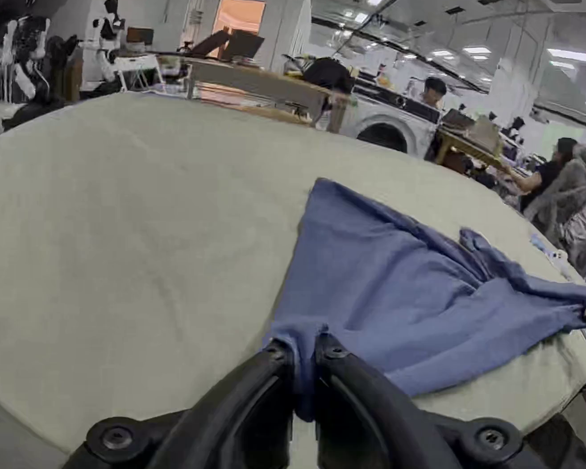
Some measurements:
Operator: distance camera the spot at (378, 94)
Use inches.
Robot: roughly 48.9 inches
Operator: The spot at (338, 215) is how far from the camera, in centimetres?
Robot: roughly 38.9 centimetres
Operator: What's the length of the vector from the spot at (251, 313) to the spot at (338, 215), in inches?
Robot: roughly 8.9 inches
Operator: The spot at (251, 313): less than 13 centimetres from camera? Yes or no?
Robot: no
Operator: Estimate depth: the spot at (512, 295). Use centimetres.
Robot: roughly 30.0 centimetres
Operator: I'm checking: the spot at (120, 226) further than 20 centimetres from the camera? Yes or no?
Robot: yes
